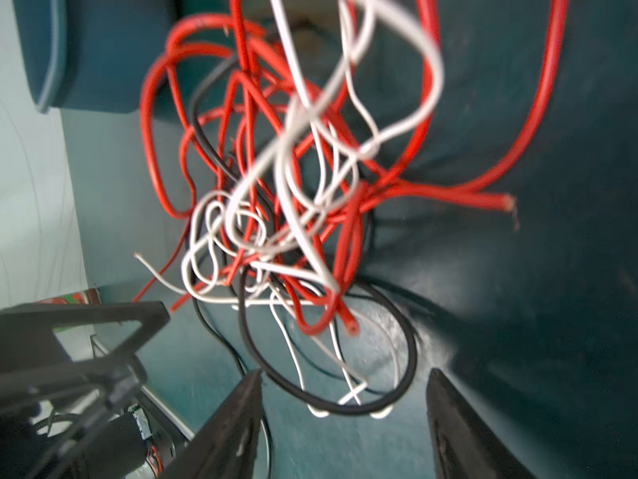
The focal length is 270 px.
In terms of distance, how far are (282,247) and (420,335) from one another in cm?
6.7

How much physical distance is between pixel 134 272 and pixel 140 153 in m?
0.147

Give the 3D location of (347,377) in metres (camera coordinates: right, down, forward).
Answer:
(0.015, 0.065, 0.136)

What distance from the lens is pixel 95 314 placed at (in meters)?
0.177

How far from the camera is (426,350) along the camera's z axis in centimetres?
10.7

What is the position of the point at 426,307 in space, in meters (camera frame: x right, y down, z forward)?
(0.043, 0.025, 0.104)

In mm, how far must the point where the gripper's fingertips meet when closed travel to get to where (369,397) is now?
45

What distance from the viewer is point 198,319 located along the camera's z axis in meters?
0.251

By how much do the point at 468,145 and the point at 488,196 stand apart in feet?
0.058

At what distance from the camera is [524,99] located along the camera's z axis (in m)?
0.074

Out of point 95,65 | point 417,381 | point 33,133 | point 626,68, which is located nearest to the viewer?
point 626,68

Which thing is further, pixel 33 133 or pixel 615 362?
pixel 33 133

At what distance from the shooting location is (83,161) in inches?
18.53

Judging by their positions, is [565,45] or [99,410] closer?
[565,45]

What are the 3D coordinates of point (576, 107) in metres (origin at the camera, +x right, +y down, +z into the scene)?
(0.071, -0.034, 0.067)

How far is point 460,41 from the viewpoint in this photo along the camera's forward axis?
0.275ft

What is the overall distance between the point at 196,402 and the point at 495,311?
29.1 centimetres

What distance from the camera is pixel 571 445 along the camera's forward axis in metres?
0.078

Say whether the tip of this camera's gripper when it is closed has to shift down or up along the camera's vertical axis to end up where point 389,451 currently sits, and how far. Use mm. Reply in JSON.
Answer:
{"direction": "down", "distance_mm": 46}

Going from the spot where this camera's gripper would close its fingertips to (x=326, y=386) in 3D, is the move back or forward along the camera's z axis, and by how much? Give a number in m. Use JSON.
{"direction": "forward", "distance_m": 0.054}

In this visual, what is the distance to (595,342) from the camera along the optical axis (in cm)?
7.1

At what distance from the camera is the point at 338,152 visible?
11.3cm

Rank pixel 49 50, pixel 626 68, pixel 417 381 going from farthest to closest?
pixel 49 50 > pixel 417 381 > pixel 626 68

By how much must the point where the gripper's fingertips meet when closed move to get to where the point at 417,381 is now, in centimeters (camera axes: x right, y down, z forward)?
(3.4, 0.9, 1.6)

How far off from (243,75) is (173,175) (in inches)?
6.83

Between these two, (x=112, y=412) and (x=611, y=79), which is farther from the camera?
(x=112, y=412)
